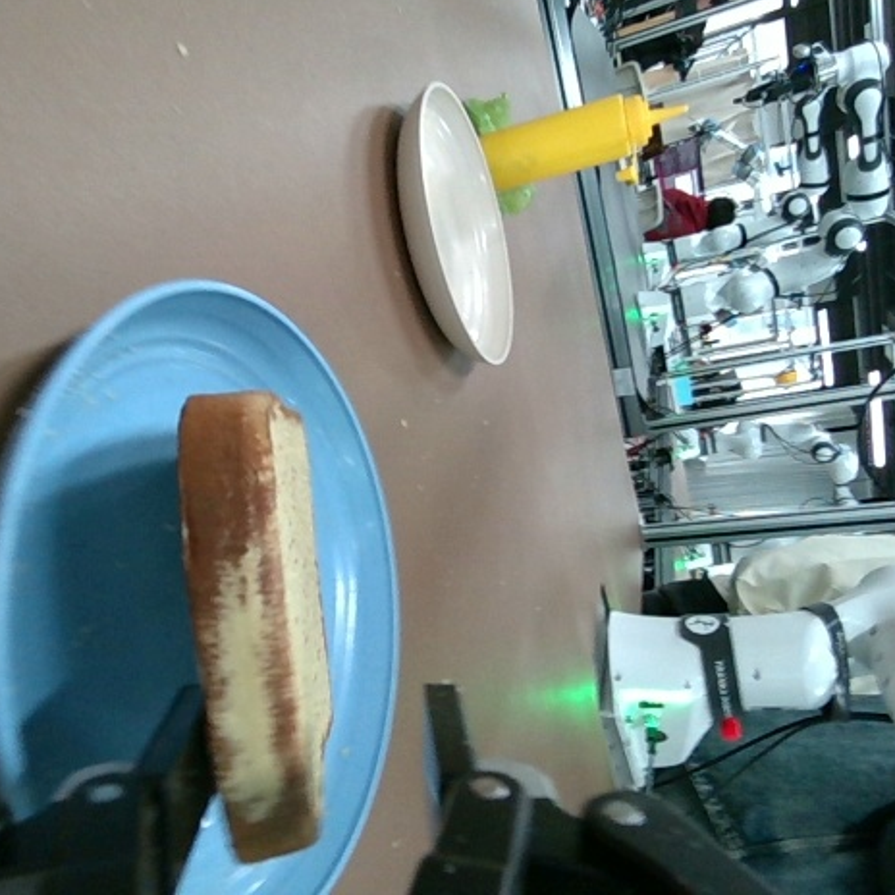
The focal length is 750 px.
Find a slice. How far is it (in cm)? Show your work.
Location: (255, 606)
Opposite edges: (236, 393), (278, 854)
Apparent size = √((278 − 236)² + (854 − 393)²) = 463 px
Actual size ≈ 9.3 cm
Depth = focal length × actual size / apparent size = 750 × 9.3 / 463 = 15.1 cm
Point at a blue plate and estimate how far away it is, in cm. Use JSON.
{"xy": [93, 548], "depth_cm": 20.2}
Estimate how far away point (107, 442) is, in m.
0.211
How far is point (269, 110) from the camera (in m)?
0.342
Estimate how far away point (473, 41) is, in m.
0.746
